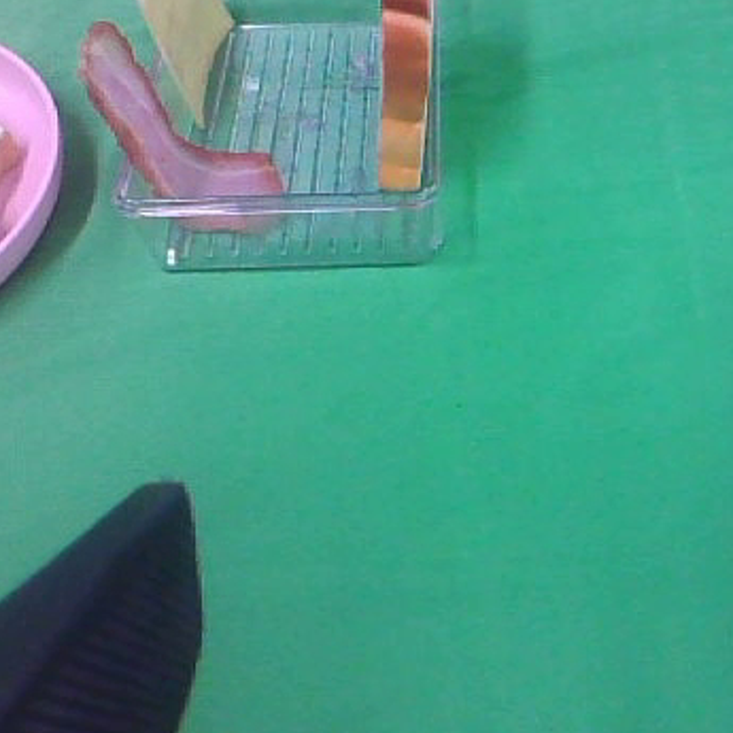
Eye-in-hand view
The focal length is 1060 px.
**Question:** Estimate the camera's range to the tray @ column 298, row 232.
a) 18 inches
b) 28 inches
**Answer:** a

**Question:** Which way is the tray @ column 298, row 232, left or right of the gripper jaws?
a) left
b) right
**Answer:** a

